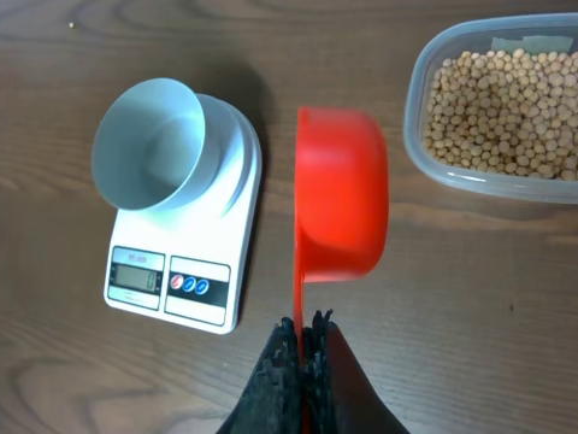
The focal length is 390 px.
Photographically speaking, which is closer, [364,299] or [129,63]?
[364,299]

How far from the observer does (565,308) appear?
0.272 metres

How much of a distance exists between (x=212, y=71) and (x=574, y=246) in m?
0.376

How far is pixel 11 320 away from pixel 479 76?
1.801 ft

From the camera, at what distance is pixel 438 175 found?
253 millimetres

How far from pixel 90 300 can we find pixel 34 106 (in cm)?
29.2

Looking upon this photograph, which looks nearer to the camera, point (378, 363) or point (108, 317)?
point (378, 363)

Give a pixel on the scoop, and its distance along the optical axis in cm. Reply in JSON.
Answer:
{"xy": [341, 192], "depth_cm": 9.7}

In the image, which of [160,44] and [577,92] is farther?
[160,44]

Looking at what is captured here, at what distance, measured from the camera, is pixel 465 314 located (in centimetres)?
29.4

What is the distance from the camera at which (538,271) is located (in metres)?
0.283

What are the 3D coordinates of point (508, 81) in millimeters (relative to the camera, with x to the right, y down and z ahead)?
(151, -93, 265)

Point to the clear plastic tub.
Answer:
(430, 163)

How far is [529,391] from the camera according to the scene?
27.0 cm

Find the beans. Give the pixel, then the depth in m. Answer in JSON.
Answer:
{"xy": [544, 99], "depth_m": 0.257}

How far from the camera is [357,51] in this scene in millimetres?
372

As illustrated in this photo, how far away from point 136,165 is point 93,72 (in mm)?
208

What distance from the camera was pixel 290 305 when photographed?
345 mm

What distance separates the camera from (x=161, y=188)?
0.371 m

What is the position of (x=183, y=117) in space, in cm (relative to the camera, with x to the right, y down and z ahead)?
(-10.0, -9.5, 37.3)
